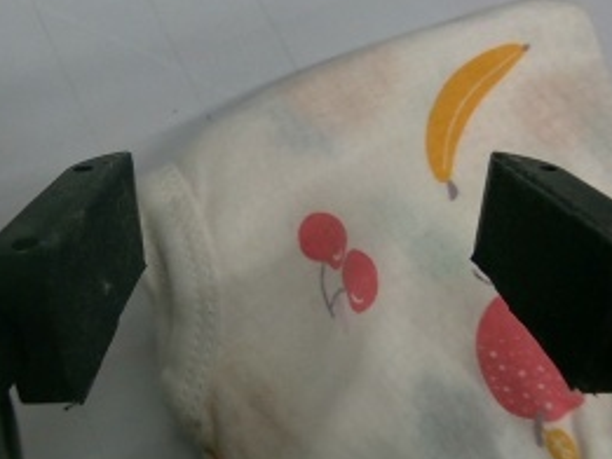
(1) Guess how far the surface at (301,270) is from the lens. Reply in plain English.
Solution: About 0.121 meters from the camera.
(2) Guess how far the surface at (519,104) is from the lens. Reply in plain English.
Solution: About 0.148 meters from the camera.
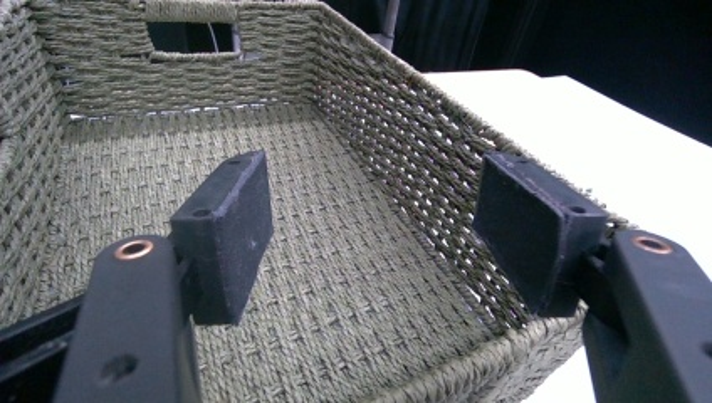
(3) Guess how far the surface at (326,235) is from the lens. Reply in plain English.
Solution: About 0.284 meters from the camera.
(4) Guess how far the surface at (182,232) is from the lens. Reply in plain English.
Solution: About 0.074 meters from the camera.
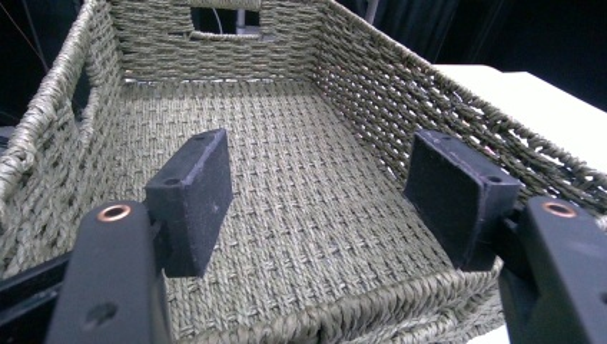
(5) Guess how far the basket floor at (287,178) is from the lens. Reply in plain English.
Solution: About 0.293 meters from the camera.
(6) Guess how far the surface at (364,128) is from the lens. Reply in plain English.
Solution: About 0.352 meters from the camera.
